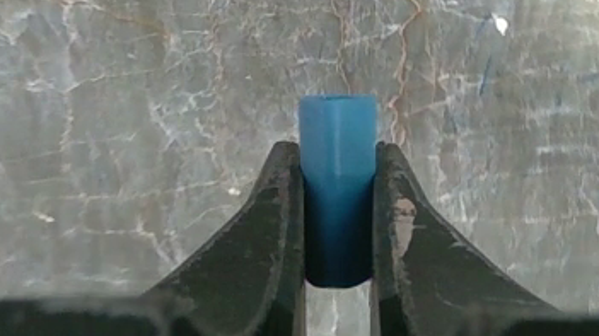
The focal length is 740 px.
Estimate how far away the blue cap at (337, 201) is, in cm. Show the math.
Actual span ≈ 3.4 cm
Endpoints: (337, 96), (337, 287)
Span in the image = 287 - 96 = 191 px
Distance from the camera = focal length · actual span / span in the image = 740 · 3.4 / 191 = 13.2 cm
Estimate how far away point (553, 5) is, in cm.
22.3
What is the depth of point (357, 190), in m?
0.12
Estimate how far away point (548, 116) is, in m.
0.24
